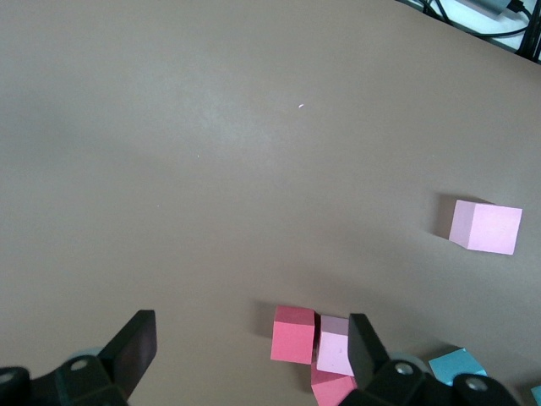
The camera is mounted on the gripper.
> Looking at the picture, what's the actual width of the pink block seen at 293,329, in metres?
roughly 0.058 m
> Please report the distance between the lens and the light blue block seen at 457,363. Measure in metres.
roughly 0.487 m
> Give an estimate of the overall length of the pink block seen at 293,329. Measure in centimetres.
roughly 8.1 cm
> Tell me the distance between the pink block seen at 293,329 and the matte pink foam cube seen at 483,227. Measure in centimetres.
roughly 29.6 cm
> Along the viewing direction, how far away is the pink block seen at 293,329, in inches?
roughly 18.7 in
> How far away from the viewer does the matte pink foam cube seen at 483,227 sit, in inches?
roughly 17.1 in
